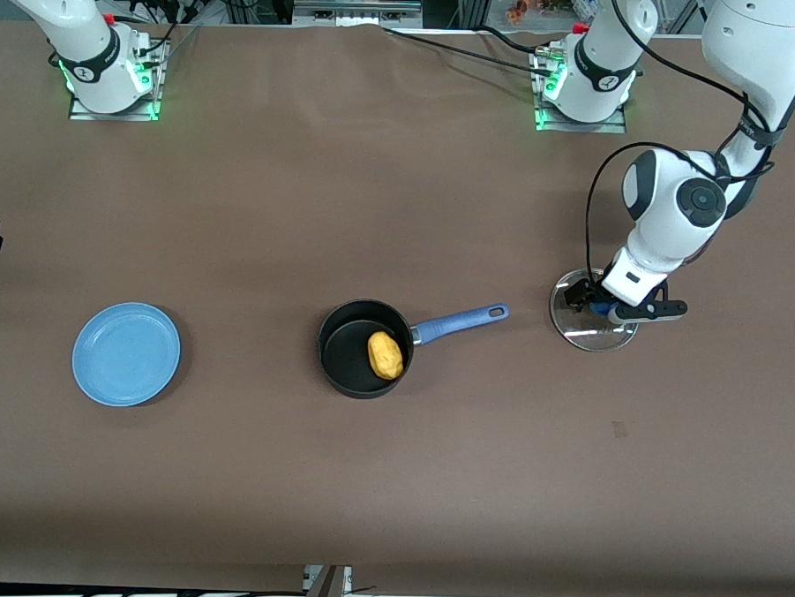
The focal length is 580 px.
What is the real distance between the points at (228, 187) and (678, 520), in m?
1.048
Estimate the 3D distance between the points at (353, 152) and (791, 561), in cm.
108.5
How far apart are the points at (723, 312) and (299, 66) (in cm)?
101.3
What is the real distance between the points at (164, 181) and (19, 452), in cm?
59.1
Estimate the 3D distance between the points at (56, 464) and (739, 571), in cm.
118.8
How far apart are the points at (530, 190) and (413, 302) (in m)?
0.353
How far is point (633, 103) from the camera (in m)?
1.256
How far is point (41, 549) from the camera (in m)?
0.975
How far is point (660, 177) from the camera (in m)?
0.825
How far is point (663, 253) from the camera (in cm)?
83.4
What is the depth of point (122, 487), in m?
1.008
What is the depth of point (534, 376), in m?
1.070
